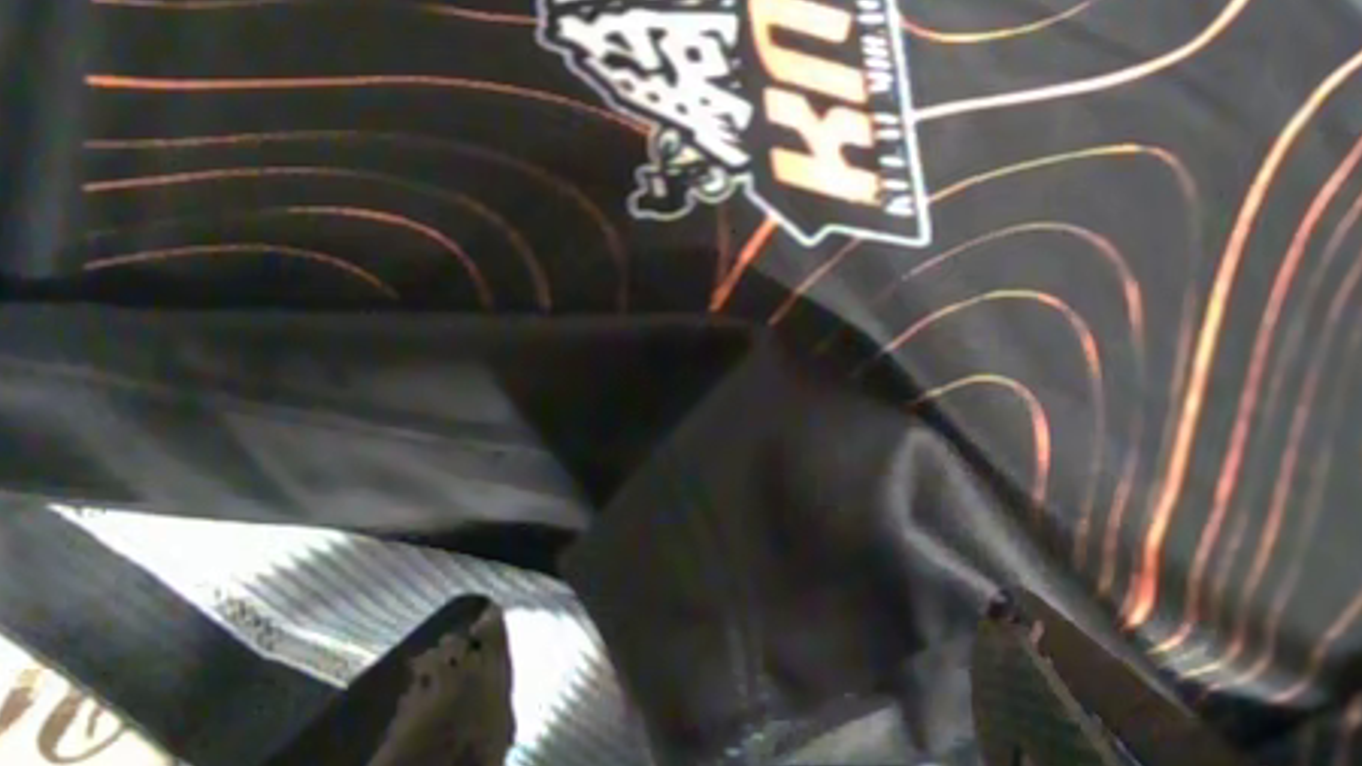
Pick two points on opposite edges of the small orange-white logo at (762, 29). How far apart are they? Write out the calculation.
Actual size: about 5.5 cm
Opposite edges: (563, 59), (896, 10)
Size in the image = sqrt((896 - 563)^2 + (59 - 10)^2) = 337 px
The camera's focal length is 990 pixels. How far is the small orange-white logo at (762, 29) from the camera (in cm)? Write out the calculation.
Depth = focal length * actual size / size in the image = 990 * 5.5 / 337 = 16.2 cm
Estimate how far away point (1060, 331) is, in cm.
17.1
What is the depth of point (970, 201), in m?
0.166
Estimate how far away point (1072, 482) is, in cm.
17.1
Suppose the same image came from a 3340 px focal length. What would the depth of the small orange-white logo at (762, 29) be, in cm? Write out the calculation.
Depth = focal length * actual size / size in the image = 3340 * 5.5 / 337 = 54.5 cm
